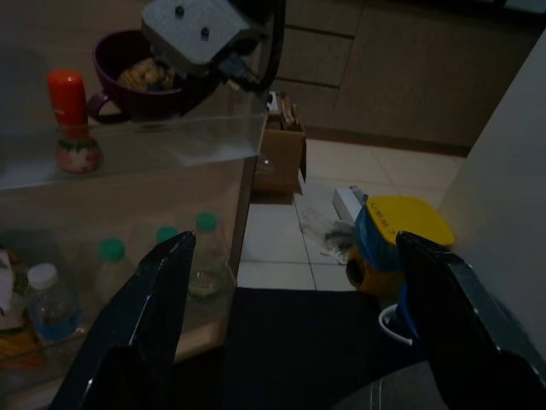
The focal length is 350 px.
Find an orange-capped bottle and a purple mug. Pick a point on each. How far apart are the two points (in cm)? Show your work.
Orange-capped bottle: at (78, 151), depth ≈ 31.1 cm
Purple mug: at (122, 49), depth ≈ 32.0 cm
Gap across the image ≈ 10.2 cm
Depth gap = 32.0 - 31.1 = 0.9 cm
Total distance = sqrt(gap across the image^2 + depth gap^2) = sqrt(10.2^2 + 0.9^2) = 10.2 cm
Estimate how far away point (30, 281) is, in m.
0.39
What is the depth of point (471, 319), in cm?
7.1
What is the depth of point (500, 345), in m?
0.06
